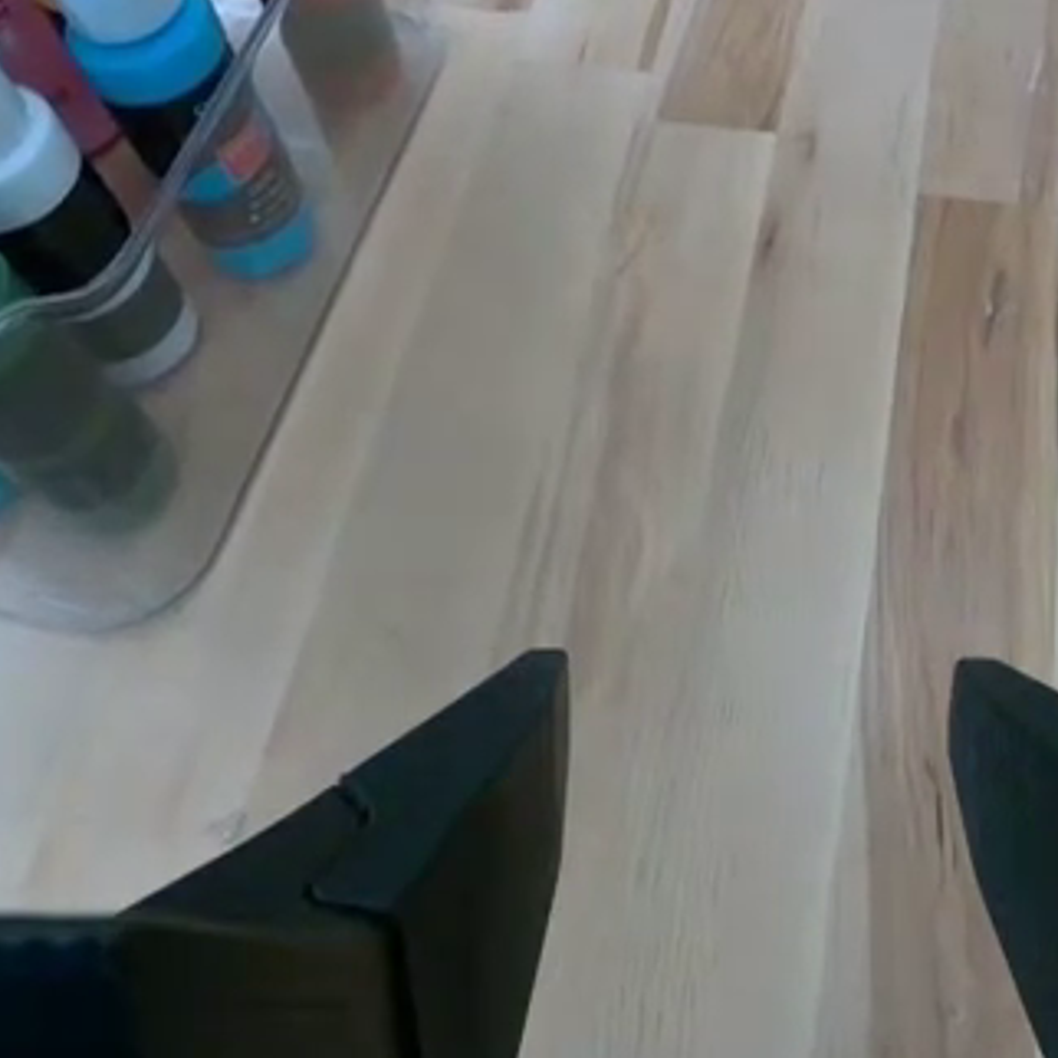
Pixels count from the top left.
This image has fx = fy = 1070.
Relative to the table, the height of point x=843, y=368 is 0.00 m.
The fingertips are 0.13 m off the table.
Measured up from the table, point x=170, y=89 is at 0.07 m.
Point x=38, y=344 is 0.06 m above the table.
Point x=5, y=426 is 0.05 m above the table.
